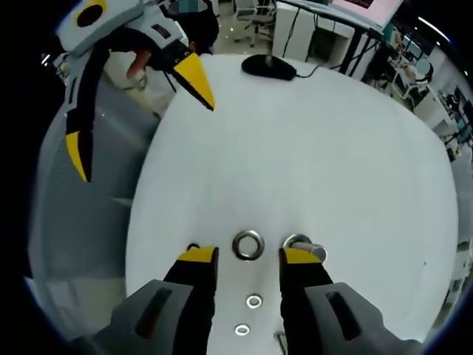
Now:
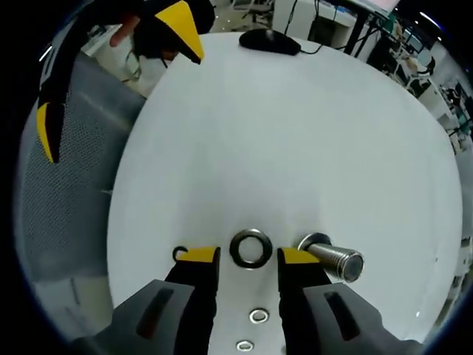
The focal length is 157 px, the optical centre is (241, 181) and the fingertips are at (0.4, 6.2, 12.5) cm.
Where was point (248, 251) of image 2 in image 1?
[246, 247]
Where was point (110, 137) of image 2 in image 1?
[127, 153]
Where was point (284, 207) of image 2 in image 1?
[275, 214]
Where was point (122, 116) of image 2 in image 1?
[137, 134]
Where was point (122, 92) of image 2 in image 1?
[136, 112]
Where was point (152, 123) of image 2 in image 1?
[167, 144]
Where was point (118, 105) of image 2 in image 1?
[134, 125]
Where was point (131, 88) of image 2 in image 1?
[139, 102]
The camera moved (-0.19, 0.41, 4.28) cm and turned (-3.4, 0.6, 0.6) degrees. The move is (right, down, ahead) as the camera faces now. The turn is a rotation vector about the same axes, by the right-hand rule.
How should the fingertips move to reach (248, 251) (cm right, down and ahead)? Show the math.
In image 1: (246, 247)
Lens distortion: small
With the camera's turn undone = (246, 247) rotated by (3.4, -0.6, -0.6) degrees = (245, 236)
Parallax in y = 236 − 251 = -15 px
Pixels from centre = 236 − 181 = 55 px
Depth = (focal length × move down − pixels from centre × move ahead) ÷ parallax = (157 × 0.41 − 55 × 4.28) ÷ (-15) = (64.37 − 235.4) ÷ (-15) = -171.03 ÷ (-15) = 11.4 cm
Right of the camera ≈ 0.5 cm
Down from the camera ≈ 5.5 cm
Offset = (right, down, depth) − fingertips = (0.5, 5.5, 11.4) − (0.4, 6.2, 12.5) = (0.1, -0.7, -1.1) cm
Is that point where the fingertips would close? yes
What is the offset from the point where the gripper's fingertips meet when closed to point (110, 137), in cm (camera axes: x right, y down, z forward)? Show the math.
In image 1: (127, 153)
Lens distortion: too large to triangulate
Depth by eye ≈ 14.9 cm
Right of the camera ≈ -17.5 cm
Down from the camera ≈ -5.8 cm
Offset = (right, down, depth) − fingertips = (-17.5, -5.8, 14.9) − (0.4, 6.2, 12.5) = (-17.9, -12.0, 2.4) cm
Is that point where the fingertips would close? no
